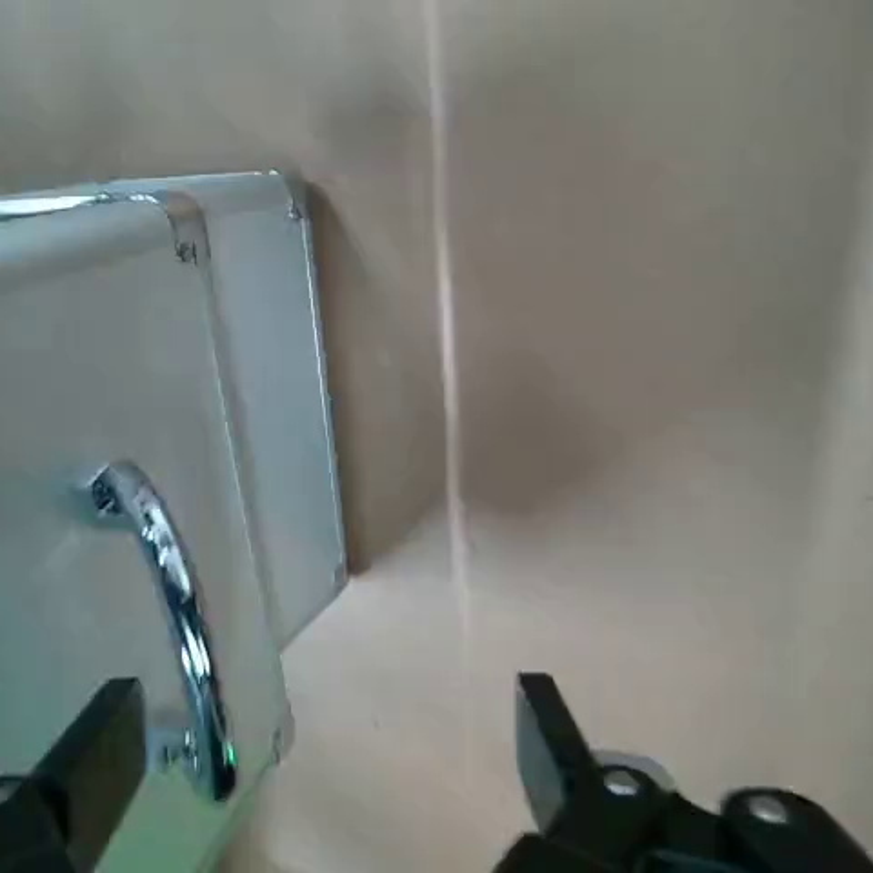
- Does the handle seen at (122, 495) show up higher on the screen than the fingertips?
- Yes.
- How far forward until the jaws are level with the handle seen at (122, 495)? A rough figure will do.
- 4 inches or so.
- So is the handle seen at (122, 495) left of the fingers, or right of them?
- From what I can see, left.
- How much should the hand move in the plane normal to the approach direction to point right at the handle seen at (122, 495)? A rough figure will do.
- It's 3 inches to the left and 1 inch up.
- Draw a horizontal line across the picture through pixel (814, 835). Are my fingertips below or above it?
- In the picture, the fingertips are above pixel (814, 835).
